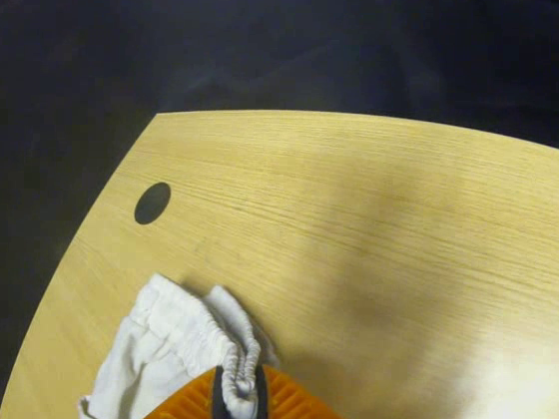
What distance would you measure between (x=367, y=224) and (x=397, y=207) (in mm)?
28

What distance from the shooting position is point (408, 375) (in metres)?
0.154

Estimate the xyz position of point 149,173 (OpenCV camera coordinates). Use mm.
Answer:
(-181, -61, 421)

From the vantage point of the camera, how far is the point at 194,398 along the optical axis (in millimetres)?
92

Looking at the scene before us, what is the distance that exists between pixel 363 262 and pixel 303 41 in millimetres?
486

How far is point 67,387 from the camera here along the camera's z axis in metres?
0.261

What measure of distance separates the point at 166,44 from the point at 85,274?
0.425 m

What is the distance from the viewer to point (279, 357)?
0.196m

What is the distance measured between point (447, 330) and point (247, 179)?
0.239 meters

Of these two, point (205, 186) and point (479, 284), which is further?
point (205, 186)

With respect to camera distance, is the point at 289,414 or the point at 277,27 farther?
the point at 277,27

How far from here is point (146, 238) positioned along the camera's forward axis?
34.0 cm

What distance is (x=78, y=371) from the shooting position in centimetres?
26.6

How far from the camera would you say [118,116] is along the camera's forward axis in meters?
0.453

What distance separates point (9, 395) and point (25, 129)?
51.2 cm

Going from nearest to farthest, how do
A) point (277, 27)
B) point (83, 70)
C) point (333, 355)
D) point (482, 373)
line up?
1. point (482, 373)
2. point (333, 355)
3. point (83, 70)
4. point (277, 27)

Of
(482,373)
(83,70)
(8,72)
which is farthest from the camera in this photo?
(83,70)

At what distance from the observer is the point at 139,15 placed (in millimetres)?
378

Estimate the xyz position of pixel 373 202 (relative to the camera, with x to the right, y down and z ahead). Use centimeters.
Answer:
(7.3, -0.7, 23.9)

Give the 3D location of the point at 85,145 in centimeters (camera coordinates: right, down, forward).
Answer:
(-29.2, -12.0, 41.7)

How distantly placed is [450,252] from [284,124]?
0.237 m

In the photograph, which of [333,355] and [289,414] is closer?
[289,414]

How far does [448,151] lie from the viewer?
9.20 inches
